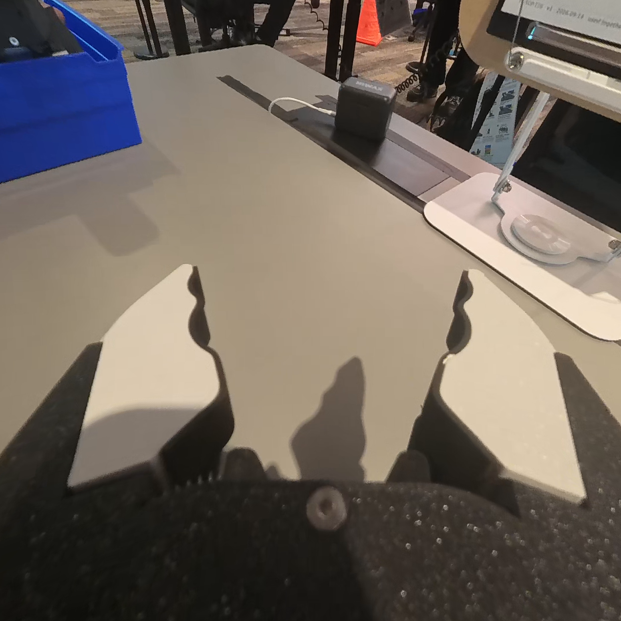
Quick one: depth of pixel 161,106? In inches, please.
18.0 in
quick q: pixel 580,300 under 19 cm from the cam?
no
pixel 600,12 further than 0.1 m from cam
yes
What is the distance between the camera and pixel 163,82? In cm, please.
49.9 cm
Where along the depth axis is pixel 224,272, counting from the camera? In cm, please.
29.4 cm
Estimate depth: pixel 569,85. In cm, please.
21.2 cm
